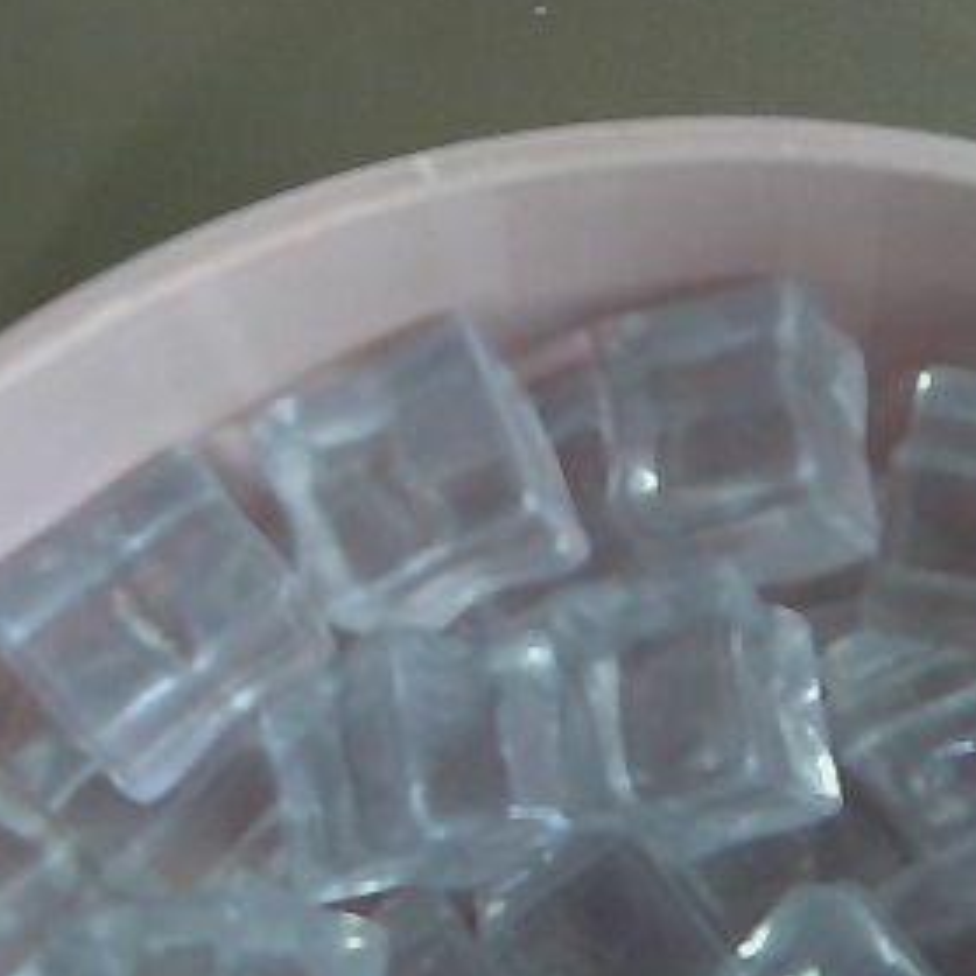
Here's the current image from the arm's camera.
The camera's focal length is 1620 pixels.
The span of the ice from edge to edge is 2.4 centimetres.
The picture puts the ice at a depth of 15.3 centimetres.
